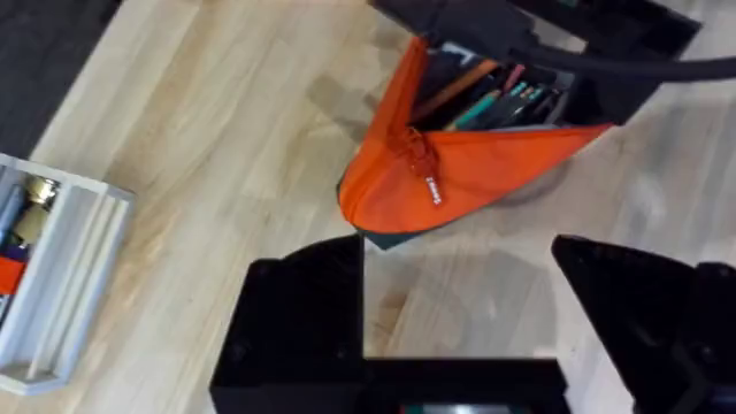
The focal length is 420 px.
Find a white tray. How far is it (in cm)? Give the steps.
Location: (53, 276)
Opposite edges: (55, 388), (75, 175)
Apparent size = sqrt((75 - 55)**2 + (388 - 175)**2) = 214 px
Real size ~ 18.7 cm
Distance = focal length * real size / apparent size = 420 * 18.7 / 214 = 36.7 cm
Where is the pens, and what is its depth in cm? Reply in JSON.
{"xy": [493, 98], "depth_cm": 35.3}
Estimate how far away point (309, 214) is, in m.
0.39
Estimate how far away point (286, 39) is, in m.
0.43
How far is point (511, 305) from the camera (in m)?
0.35
